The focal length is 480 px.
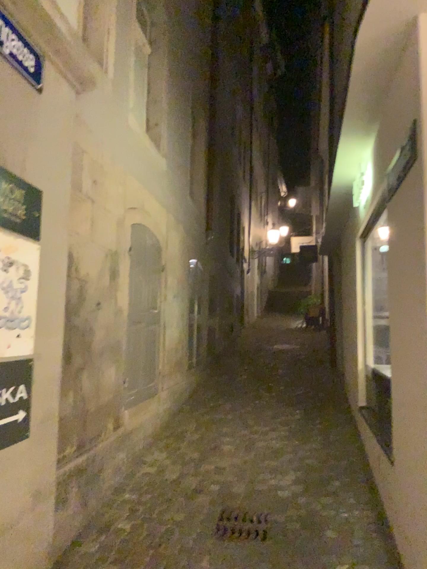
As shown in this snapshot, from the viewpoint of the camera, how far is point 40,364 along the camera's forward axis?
257 centimetres

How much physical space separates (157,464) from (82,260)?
6.95 feet

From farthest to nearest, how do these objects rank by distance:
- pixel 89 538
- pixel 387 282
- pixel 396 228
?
pixel 89 538 > pixel 387 282 > pixel 396 228

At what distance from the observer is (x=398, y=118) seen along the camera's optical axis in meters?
2.59

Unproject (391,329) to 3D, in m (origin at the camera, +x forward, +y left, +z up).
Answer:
(2.82, -1.06, -0.30)

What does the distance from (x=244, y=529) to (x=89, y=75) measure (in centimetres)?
322

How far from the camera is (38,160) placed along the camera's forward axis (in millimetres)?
2535

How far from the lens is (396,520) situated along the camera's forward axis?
8.96ft

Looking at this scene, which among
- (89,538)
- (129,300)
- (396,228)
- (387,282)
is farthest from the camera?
(129,300)

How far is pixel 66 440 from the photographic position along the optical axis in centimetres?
311

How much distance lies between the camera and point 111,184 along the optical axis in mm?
3971

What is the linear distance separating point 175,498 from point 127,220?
2.39 m

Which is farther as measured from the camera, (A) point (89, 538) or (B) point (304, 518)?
(B) point (304, 518)

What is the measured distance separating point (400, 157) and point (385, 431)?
6.95 ft

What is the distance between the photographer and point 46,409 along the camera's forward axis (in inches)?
105

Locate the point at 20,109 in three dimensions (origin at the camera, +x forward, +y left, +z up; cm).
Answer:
(235, 95, 84)

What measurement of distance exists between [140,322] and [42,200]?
2.43 metres

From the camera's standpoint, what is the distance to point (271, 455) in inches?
182

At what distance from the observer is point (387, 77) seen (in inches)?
109

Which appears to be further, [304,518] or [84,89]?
[304,518]

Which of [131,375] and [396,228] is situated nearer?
[396,228]

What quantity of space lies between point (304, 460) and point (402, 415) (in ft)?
6.73

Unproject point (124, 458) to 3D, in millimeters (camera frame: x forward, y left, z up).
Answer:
(4293, 792, -1616)
